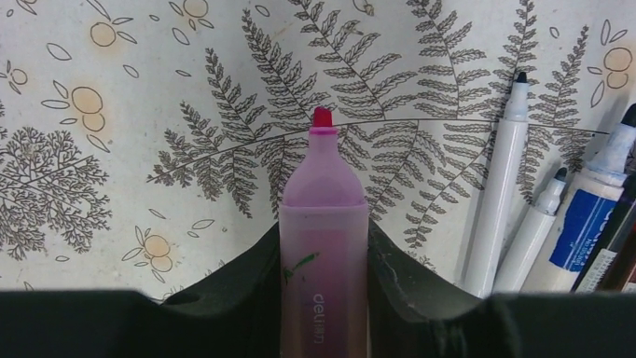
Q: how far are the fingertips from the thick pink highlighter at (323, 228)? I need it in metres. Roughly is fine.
0.04 m
